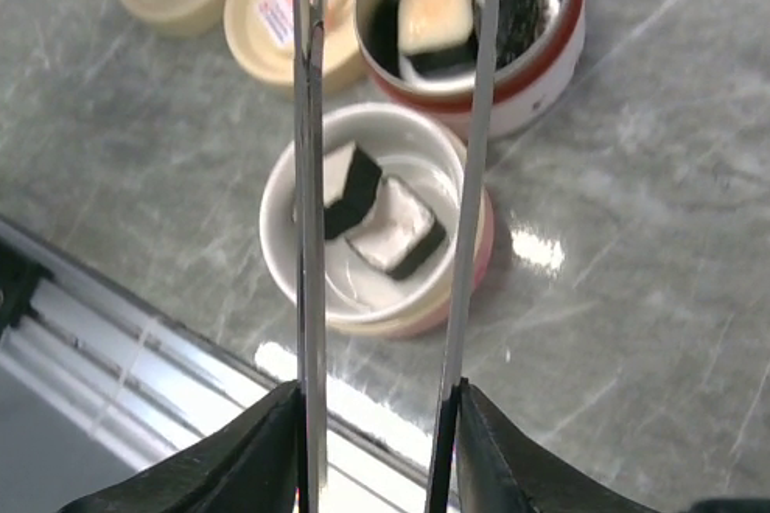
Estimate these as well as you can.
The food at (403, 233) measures 37 mm across.
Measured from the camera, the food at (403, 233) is 306 mm away.
